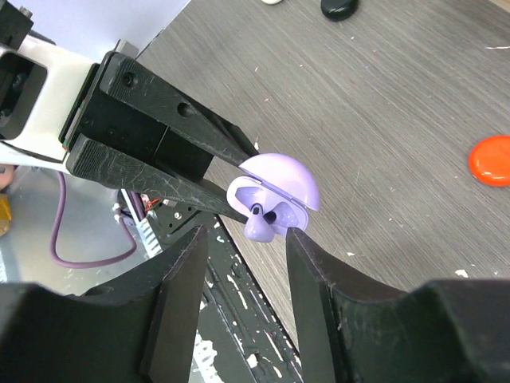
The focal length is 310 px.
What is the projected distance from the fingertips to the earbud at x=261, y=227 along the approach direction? 1.1 cm
